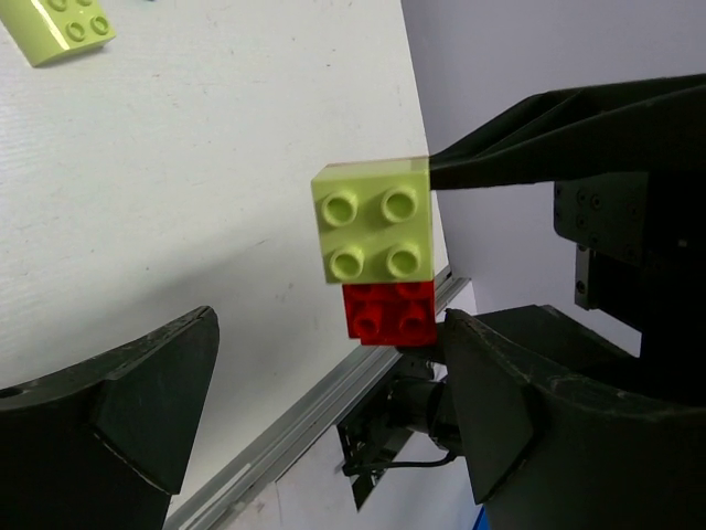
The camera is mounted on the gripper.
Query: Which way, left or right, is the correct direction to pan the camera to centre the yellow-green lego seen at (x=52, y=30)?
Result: left
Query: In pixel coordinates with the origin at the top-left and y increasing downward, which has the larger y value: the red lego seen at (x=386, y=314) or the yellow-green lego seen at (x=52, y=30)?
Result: the red lego
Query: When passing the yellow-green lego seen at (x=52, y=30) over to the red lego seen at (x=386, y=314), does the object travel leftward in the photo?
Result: no
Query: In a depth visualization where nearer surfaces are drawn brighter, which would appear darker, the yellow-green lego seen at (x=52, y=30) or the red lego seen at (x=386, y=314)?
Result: the yellow-green lego
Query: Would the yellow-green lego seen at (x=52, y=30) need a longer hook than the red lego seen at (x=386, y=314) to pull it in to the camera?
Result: yes
